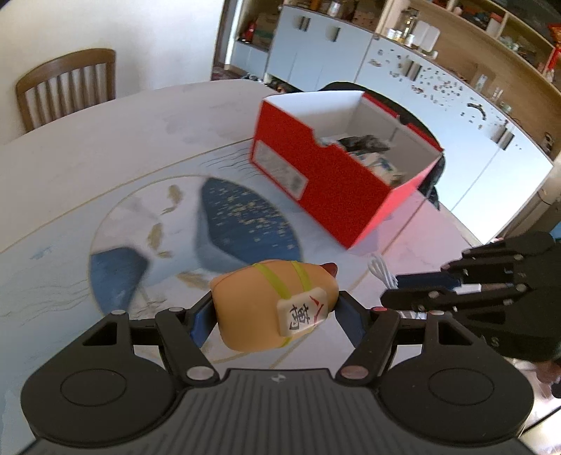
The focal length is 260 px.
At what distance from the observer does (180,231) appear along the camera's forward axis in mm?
289

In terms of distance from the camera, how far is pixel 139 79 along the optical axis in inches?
37.04

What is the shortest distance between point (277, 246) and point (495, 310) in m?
0.243

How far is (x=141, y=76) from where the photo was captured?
36.66 inches

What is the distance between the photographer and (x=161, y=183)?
327 mm

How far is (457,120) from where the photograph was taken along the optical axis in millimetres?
1409

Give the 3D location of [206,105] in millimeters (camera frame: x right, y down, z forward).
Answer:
(-154, -272, 490)

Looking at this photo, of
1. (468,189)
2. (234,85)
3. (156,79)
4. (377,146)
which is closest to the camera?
(377,146)

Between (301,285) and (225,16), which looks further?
(225,16)

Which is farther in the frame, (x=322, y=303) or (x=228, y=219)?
(x=228, y=219)

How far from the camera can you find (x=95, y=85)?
76.6 centimetres

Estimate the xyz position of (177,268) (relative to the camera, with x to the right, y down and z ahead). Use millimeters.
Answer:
(-107, 35, 259)

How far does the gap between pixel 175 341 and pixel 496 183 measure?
211.0cm

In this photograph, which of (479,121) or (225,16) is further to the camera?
(225,16)

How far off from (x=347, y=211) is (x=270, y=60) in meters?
2.592

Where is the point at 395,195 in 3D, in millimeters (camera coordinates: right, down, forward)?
(139, -48, 292)

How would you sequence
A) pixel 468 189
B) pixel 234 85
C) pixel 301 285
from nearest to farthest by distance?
pixel 301 285
pixel 234 85
pixel 468 189

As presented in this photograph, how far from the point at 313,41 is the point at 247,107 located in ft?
6.407

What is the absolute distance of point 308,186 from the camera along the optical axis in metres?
0.331

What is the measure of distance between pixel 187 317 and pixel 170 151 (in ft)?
1.127

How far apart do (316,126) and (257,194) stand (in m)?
0.198

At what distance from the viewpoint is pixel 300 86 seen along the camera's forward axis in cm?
218.0

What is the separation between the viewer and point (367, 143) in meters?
0.417
